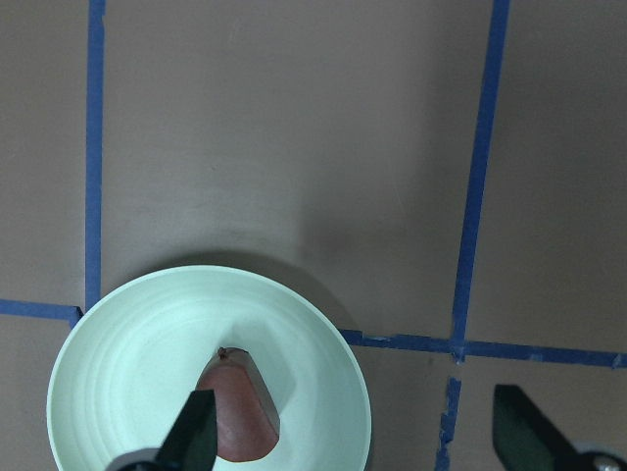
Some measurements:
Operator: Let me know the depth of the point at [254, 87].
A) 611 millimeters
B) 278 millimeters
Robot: B
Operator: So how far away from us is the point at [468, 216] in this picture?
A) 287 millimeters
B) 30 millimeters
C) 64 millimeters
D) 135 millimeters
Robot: A
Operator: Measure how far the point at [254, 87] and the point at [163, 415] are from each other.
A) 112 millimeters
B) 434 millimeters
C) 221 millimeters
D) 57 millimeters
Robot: C
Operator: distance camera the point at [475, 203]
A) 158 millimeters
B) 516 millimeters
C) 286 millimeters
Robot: C
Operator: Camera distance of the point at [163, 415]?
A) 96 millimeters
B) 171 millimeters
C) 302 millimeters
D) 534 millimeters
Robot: C
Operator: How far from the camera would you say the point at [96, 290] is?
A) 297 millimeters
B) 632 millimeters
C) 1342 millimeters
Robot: A
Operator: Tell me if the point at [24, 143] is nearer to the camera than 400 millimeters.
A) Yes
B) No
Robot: A
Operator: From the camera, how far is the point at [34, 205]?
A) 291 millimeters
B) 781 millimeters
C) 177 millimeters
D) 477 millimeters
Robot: A
